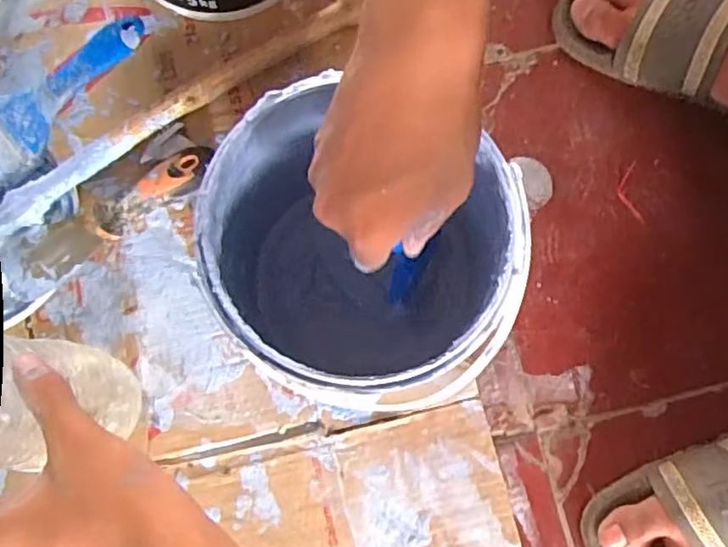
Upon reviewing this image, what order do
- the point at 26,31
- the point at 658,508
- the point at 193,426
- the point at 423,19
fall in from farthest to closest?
the point at 26,31
the point at 193,426
the point at 658,508
the point at 423,19

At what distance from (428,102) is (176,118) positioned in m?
0.347

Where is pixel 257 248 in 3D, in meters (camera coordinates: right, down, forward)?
(-0.091, -0.021, 0.541)

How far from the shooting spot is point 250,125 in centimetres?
36.2

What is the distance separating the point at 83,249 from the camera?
0.527 m

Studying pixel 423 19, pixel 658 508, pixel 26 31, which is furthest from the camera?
pixel 26 31

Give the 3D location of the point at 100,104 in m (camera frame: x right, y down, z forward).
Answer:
(-0.236, -0.151, 0.569)

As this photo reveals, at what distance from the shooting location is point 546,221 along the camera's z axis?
1.800 feet

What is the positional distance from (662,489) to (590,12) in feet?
1.301

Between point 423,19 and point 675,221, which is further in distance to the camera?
point 675,221

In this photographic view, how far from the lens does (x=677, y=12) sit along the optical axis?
51.4 cm

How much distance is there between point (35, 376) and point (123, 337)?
0.707ft

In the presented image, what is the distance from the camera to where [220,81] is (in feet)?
1.770

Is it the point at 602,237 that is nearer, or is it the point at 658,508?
the point at 658,508

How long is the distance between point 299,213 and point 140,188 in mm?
133

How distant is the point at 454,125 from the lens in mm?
267

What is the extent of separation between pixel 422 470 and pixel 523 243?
23.4 centimetres

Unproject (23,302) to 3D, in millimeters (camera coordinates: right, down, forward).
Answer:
(-278, 24, 519)

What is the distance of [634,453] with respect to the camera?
513 millimetres

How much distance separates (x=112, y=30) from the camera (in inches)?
21.23

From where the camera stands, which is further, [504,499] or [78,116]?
[78,116]

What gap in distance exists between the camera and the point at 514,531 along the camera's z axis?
0.503 metres

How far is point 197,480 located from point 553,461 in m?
0.287
